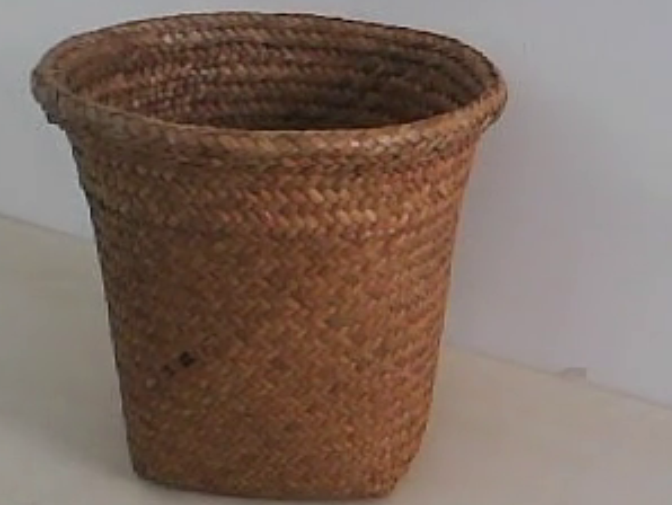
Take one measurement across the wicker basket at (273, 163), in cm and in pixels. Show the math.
Actual span: about 31.0 cm
Opposite edges: (268, 14), (268, 497)
Span in the image = 497 - 14 = 483 px
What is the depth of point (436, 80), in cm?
67.0
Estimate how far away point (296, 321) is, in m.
0.585
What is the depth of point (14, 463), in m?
0.693
